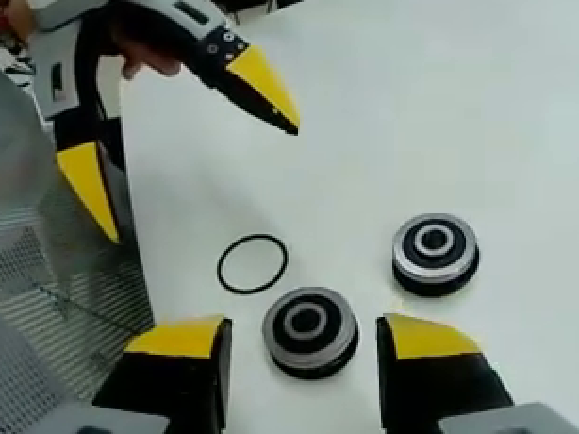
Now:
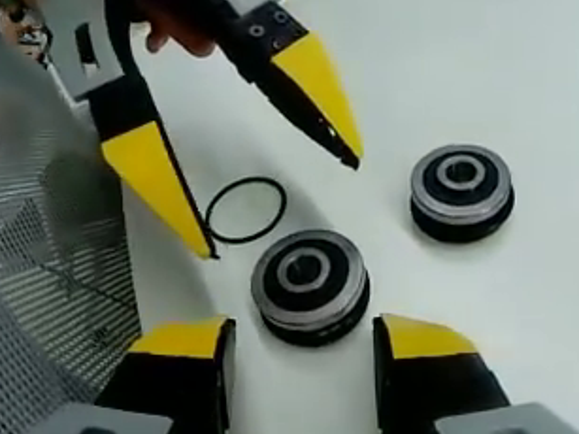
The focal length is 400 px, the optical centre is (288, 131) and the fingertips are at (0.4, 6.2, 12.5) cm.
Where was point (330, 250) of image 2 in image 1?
[326, 304]
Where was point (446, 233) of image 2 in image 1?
[421, 289]
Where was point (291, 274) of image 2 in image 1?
[295, 324]
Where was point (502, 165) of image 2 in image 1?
[469, 231]
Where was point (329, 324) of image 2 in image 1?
[327, 362]
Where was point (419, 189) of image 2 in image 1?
[399, 253]
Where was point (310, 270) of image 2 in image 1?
[311, 321]
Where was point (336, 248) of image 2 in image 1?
[331, 302]
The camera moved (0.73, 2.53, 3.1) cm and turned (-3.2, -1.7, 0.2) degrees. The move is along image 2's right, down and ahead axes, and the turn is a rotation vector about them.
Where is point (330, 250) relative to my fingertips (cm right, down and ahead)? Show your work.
Same point in image 1: (326, 304)
Lens distortion: too large to triangulate
Depth by eye ≈ 14.0 cm
Right of the camera = (x - centre x) · depth / focal length = (330 - 288) · 14.0 / 400 = 1.5 cm
Down from the camera = (y - centre y) · depth / focal length = (250 - 131) · 14.0 / 400 = 4.2 cm
From the fingertips = (right, down, depth) - fingertips = (1.5, 4.2, 14.0) - (0.4, 6.2, 12.5) = (1.1, -2.0, 1.5) cm
Would the fingertips close on that exact spot? no
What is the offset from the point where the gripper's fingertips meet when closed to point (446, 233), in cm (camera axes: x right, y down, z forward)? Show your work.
Same point in image 1: (421, 289)
Lens distortion: too large to triangulate
Depth by eye ≈ 14.2 cm
Right of the camera ≈ 6.0 cm
Down from the camera ≈ 3.9 cm
From the fingertips = (right, down, depth) - fingertips = (6.0, 3.9, 14.2) - (0.4, 6.2, 12.5) = (5.6, -2.3, 1.7) cm
Would the fingertips close on that exact spot? no
